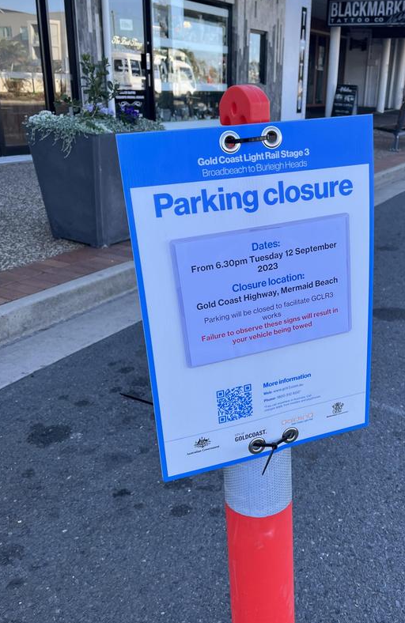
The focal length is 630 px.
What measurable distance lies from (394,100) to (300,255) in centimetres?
3130

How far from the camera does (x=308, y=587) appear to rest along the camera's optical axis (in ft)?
7.53

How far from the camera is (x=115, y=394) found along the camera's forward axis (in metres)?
3.65

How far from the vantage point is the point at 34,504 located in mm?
2719

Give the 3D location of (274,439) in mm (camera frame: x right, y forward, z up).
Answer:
(178, 1571, -320)

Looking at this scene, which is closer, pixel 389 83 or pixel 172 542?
pixel 172 542

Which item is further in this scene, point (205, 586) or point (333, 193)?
point (205, 586)

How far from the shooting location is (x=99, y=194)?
5529 millimetres

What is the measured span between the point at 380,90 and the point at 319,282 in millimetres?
27711

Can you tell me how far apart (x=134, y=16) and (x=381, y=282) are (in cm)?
842

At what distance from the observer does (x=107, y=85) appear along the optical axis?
6.04 meters

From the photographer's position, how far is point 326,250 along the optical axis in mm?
1530

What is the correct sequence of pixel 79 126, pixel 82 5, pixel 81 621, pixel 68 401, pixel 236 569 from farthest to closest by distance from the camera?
pixel 82 5, pixel 79 126, pixel 68 401, pixel 81 621, pixel 236 569

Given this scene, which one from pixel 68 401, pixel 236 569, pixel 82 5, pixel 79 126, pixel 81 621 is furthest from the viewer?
pixel 82 5

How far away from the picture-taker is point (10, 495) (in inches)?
109

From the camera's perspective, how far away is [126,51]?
1160cm

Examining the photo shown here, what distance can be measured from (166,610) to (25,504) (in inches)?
33.2

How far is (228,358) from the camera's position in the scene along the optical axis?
1488mm

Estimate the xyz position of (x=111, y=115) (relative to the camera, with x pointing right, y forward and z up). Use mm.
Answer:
(-851, 5947, 1841)

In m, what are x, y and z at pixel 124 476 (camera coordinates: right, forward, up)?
(-0.36, 2.91, -0.76)

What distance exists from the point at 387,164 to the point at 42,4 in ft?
21.2

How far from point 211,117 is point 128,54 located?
3.12 metres

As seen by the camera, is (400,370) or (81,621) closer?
(81,621)
